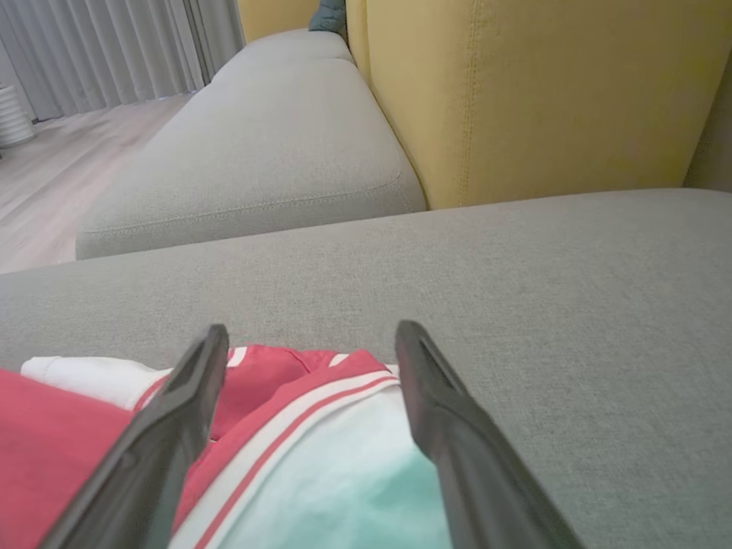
measured depth of the point at (621, 484) ... 19.9 cm
lens-to-point at (228, 261) distance ... 39.2 cm
camera distance the point at (241, 40) minus the point at (72, 212) ... 177.3 cm
distance from the point at (228, 261) to the point at (404, 38) ... 56.1 cm
